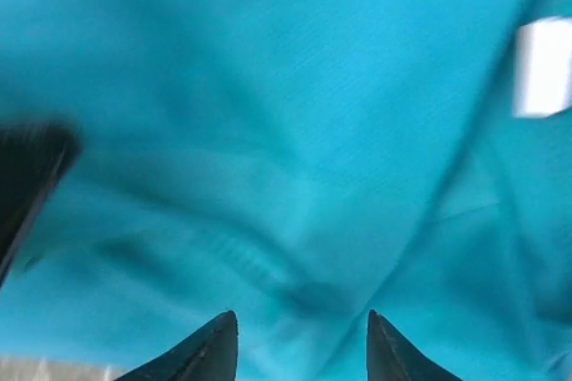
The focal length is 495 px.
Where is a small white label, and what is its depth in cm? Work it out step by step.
Pixel: (547, 67)
Edges: (543, 119), (553, 17)
Apparent size = sqrt((553 - 543)^2 + (119 - 17)^2) = 102 px
True size ≈ 2.8 cm
Distance = focal length * true size / apparent size = 495 * 2.8 / 102 = 13.6 cm
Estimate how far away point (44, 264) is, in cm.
21.8
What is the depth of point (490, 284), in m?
0.178
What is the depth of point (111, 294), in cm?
21.9
